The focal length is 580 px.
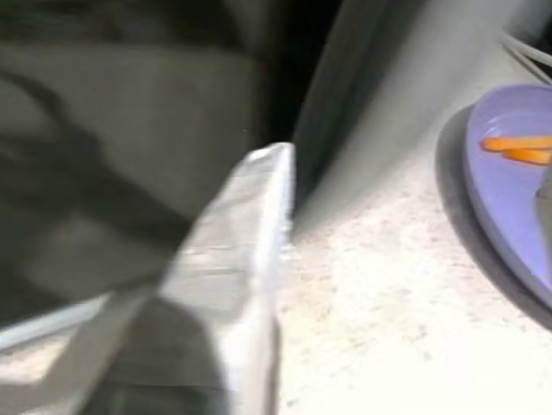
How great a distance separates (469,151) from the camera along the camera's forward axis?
30.5cm

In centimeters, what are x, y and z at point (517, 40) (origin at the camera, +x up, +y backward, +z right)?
(13.3, -43.8, 19.1)

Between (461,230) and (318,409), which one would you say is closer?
(318,409)

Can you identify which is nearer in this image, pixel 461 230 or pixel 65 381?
pixel 65 381

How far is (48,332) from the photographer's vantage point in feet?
0.734

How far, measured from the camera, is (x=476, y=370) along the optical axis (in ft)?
0.819

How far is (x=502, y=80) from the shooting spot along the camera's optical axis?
1.289 ft

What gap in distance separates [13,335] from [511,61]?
0.365 metres

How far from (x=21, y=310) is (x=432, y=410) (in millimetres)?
161

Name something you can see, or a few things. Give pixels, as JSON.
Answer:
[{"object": "plate", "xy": [529, 197]}]

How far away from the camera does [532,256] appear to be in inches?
11.16

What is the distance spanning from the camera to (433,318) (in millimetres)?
262

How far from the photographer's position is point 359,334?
24.8cm

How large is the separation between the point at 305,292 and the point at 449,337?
0.226 ft

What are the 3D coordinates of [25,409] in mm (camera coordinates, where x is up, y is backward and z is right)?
(-66, -205, -81)

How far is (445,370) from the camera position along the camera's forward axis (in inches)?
9.70

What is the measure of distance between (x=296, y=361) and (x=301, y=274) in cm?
4.1
